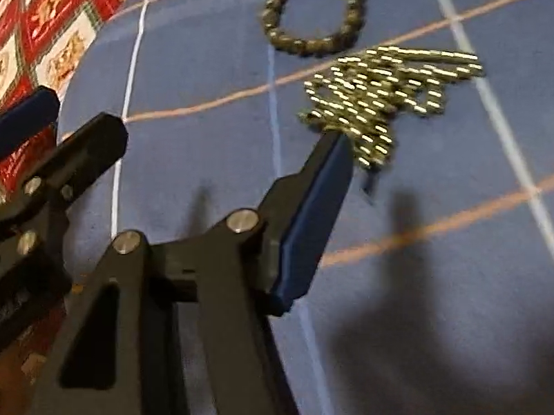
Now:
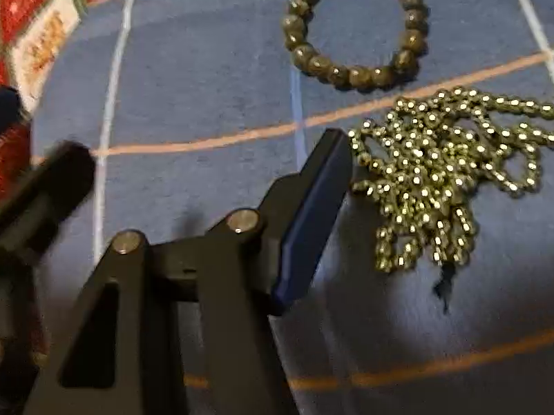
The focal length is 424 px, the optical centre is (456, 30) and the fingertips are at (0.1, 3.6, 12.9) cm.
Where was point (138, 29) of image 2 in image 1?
[150, 32]
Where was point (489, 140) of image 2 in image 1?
[406, 79]
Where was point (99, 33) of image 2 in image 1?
[118, 37]
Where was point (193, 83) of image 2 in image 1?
[193, 65]
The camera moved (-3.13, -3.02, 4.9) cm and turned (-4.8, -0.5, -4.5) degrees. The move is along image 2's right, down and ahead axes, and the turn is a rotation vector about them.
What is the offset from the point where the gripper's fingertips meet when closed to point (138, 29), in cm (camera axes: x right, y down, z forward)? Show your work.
In image 1: (150, 32)
Lens distortion: too large to triangulate
Estimated depth: about 15.9 cm
Right of the camera: about -15.1 cm
Down from the camera: about 0.0 cm
Offset = (right, down, depth) - fingertips = (-15.1, 0.0, 15.9) - (0.1, 3.6, 12.9) = (-15.2, -3.6, 3.0) cm
If I closed now, would that point be between the fingertips? no
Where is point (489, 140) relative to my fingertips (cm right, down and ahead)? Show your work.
In image 1: (406, 79)
Lens distortion: small
Without the rotation = (406, 79) rotated by (4.8, 0.5, 4.5) degrees = (408, 39)
Shift in y = 39 - 140 = -101 px
Pixels from centre = 39 - 30 = 9 px
Depth = (focal length * move down - pixels from centre * move ahead) / shift = (424 * (-3.02) - 9 * 4.9) / (-101) = (-1280.48 - 44.1) / (-101) = -1324.58 / (-101) = 13.1 cm
Right of the camera = (x - centre x) * depth / focal length = (489 - 456) * 13.1 / 424 = 1.0 cm
Down from the camera = (y - centre y) * depth / focal length = (140 - 30) * 13.1 / 424 = 3.4 cm
Offset = (right, down, depth) - fingertips = (1.0, 3.4, 13.1) - (0.1, 3.6, 12.9) = (0.9, -0.2, 0.2) cm
If I closed now, would that point be between the fingertips? yes
